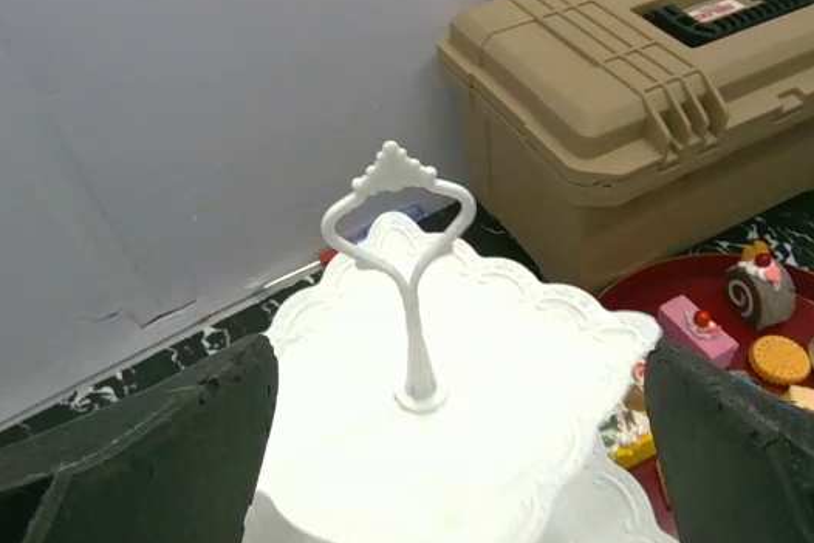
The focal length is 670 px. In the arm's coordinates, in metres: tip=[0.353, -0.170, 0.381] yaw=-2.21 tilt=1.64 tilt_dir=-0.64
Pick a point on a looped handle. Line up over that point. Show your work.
Looped handle: at (378, 180)
Where the gripper would land: (472, 532)
Offset right in the picture ≈ -0.025 m
Offset up in the picture ≈ 0.064 m
Picture right, in the arm's axes = (cos(yaw), sin(yaw)) = (cos(-2.21), sin(-2.21)) = (-0.597, -0.803)
Picture up, in the arm's axes = (-sin(yaw), cos(yaw)) = (0.803, -0.597)
Move = offset right * picture right + offset up * picture up = -0.025 * (-0.597, -0.803) + 0.064 * (0.803, -0.597) = (0.066, -0.018) m
Target = tip + move = (0.353, -0.170) + (0.066, -0.018) = (0.419, -0.188) m
Distance to move = sqrt(0.066^2 + (-0.018)^2) = 0.068 m
Lined up to begin with (within 0.02 m)? 0.068 >= 0.02, so no
